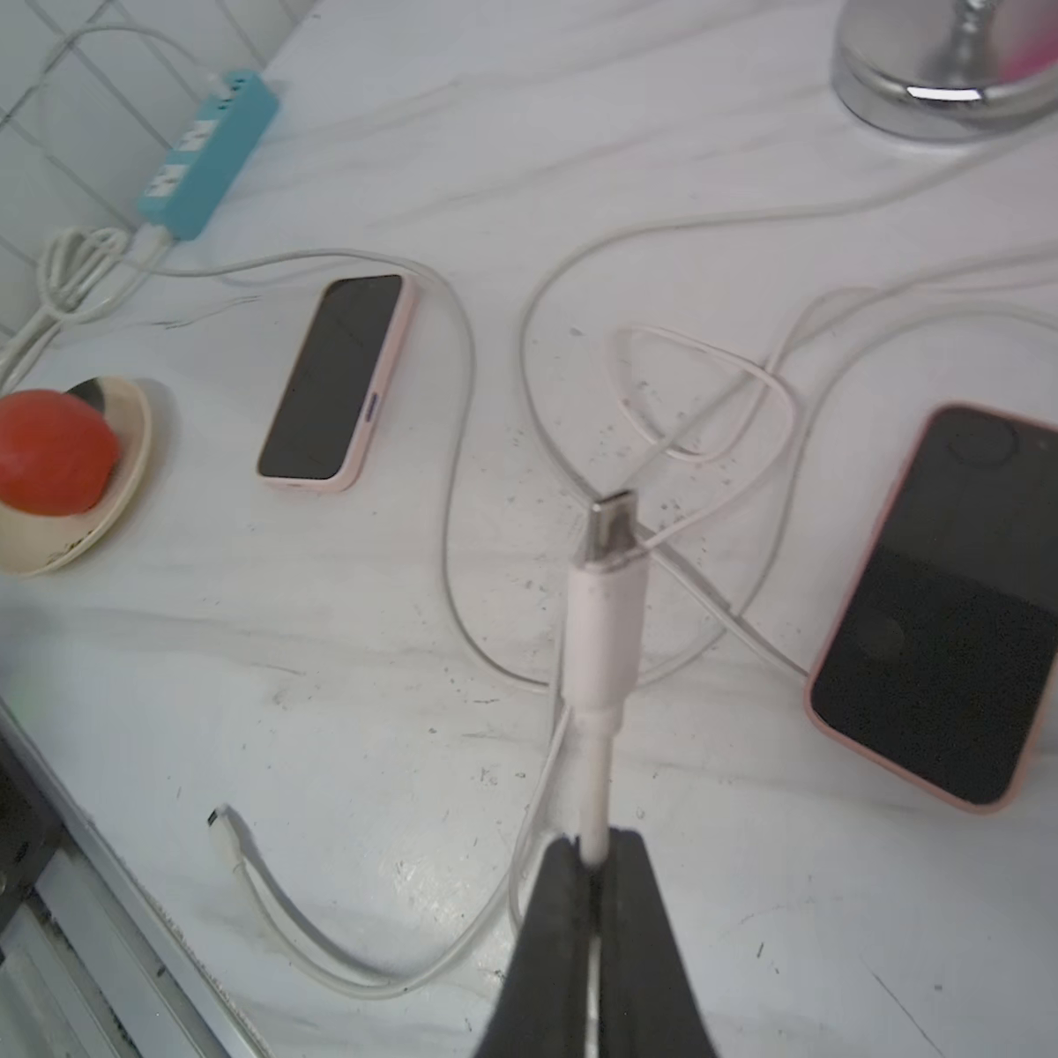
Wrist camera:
Between the pink-cased phone at pixel (984, 809) and the plug at pixel (185, 192), which is nearer the lens?

pink-cased phone

What's the span of the plug at pixel (185, 192) along its longest direction in mm? No need to be exact. Number only.

160

What distance is there between the plug at pixel (185, 192) and the pink-cased phone at pixel (984, 809) in mm? No need to be exact. Number only.

682

So how far away from us is the red tomato in this picture in mm? No need to be exact. Number only.

386

